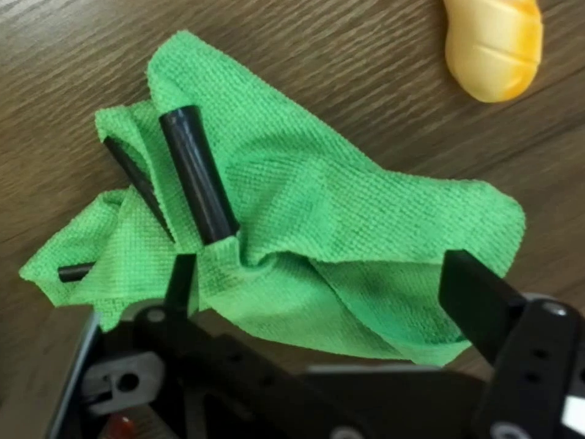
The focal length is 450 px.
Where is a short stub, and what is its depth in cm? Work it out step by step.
Position in the image: (74, 272)
Edges: (58, 276), (89, 270)
Span in pixels = √((89 - 58)² + (276 - 270)²) = 32 px
Real span ≈ 1.4 cm
Depth = focal length × real span / span in pixels = 450 × 1.4 / 32 = 19.7 cm
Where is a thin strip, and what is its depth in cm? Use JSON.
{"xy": [137, 183], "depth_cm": 18.2}
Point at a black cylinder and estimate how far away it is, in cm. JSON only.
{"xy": [199, 176], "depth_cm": 16.3}
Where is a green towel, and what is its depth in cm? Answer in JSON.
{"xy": [355, 206], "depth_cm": 17.5}
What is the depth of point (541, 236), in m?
0.22
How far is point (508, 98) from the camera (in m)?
0.18
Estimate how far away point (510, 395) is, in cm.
7.8
